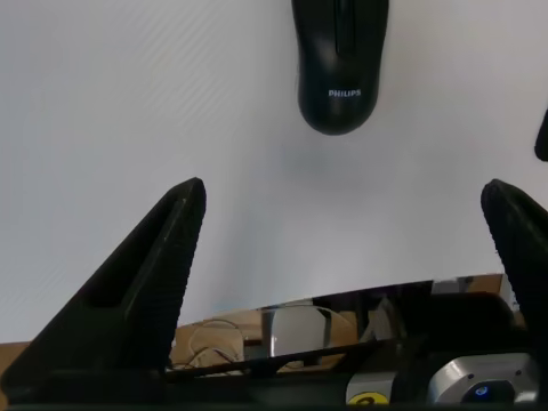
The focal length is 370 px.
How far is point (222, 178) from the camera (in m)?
0.28
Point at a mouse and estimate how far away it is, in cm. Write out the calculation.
Pixel: (340, 26)
Opposite edges: (298, 67), (379, 67)
Size in the image = 379 − 298 = 81 px
Real size ≈ 5.1 cm
Depth = focal length × real size ÷ size in the image = 370 × 5.1 ÷ 81 = 23.3 cm
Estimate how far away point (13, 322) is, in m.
0.33
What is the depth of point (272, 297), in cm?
34.5
